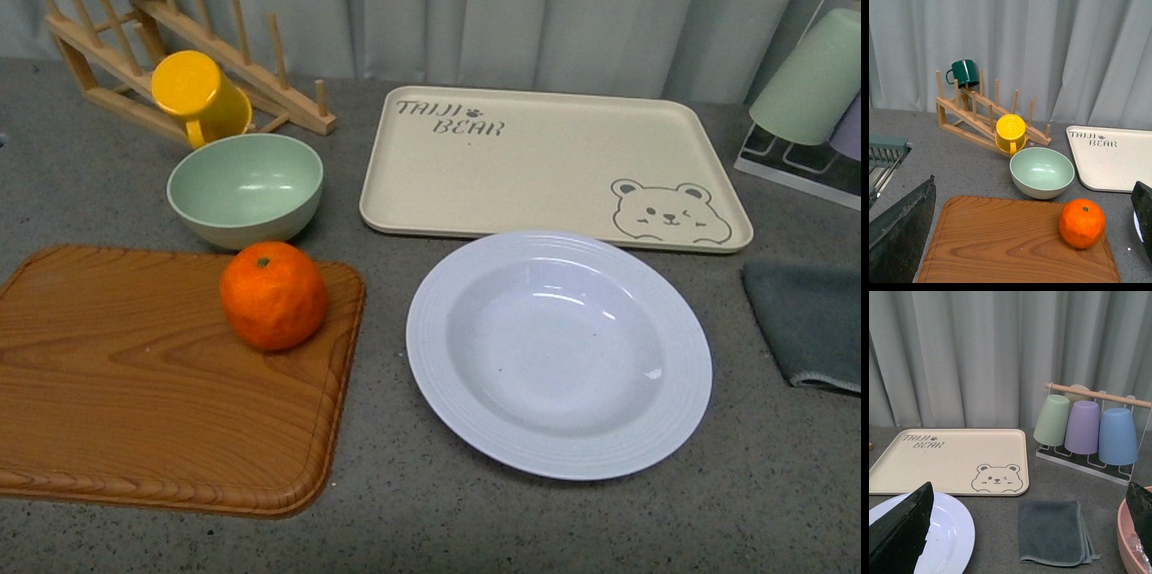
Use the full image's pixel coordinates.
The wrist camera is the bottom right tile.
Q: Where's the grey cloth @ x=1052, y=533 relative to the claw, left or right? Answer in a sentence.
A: Relative to the end effector, the grey cloth @ x=1052, y=533 falls on the right.
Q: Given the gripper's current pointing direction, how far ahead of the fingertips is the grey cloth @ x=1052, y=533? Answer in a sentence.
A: The along-axis distance from the fingertips to the grey cloth @ x=1052, y=533 works out to 194mm.
